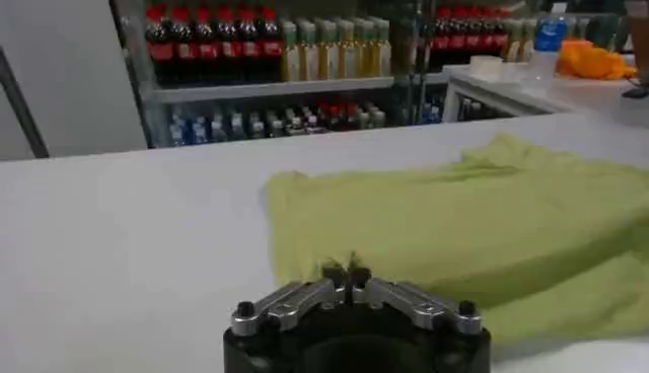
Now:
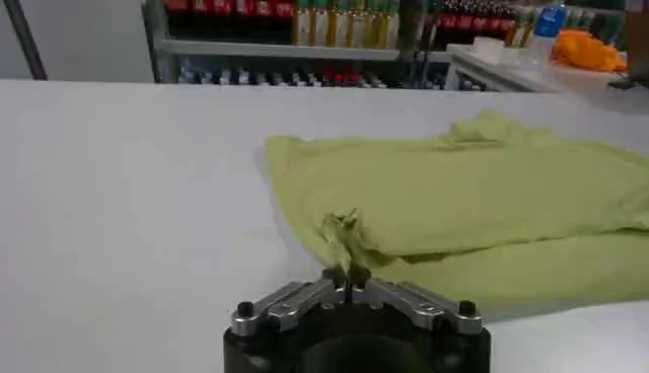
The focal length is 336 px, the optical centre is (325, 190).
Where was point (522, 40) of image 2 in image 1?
[518, 53]
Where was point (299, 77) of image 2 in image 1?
[294, 113]
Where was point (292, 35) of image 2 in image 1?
[283, 73]
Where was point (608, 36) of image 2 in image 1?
[607, 39]
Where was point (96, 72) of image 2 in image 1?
[90, 126]
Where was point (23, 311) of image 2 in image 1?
out of view
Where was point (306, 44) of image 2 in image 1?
[298, 79]
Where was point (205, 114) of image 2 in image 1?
[187, 184]
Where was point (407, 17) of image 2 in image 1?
[398, 42]
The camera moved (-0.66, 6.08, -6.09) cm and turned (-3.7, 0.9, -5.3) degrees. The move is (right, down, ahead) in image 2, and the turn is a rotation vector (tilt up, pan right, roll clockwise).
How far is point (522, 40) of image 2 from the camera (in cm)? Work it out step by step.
Same point in image 1: (518, 53)
Lens distortion: small
Without the rotation = (518, 53) rotated by (3.7, -0.9, 5.3) degrees = (529, 47)
Parallax in x = 529 − 522 = 7 px, too small to triangulate
Depth ≈ 148.0 cm
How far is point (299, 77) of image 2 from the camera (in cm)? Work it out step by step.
Same point in image 1: (294, 113)
Lens distortion: small
Without the rotation = (294, 113) rotated by (3.7, -0.9, 5.3) degrees = (296, 87)
Parallax in y = 87 − 77 = 10 px
Pixels from centre = 87 − 190 = -103 px
Depth = (focal length × move down − pixels from centre × move ahead) ÷ parallax = (336 × 6.08 − (-103) × (-6.09)) ÷ 10 = (2042.88 − 627.27) ÷ 10 = 1415.61 ÷ 10 = 141.6 cm
